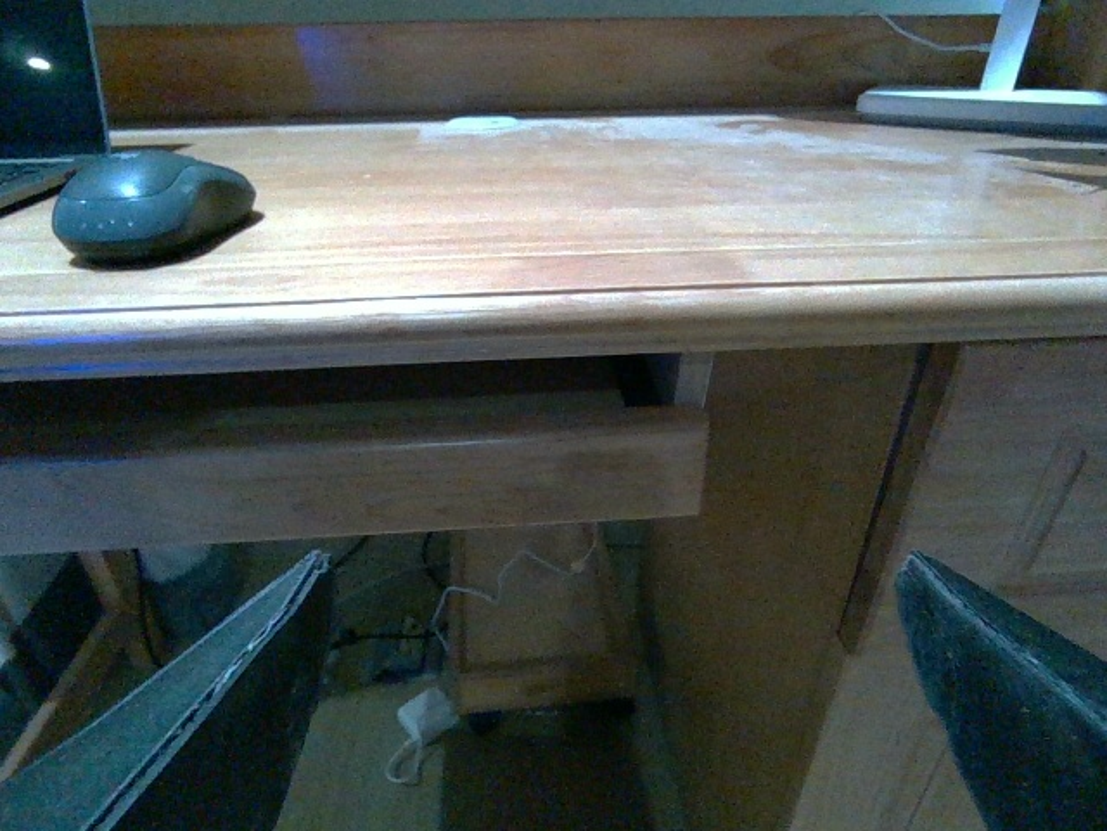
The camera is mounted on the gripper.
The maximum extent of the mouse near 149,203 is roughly 8.5cm.
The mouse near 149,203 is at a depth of 27.5cm.
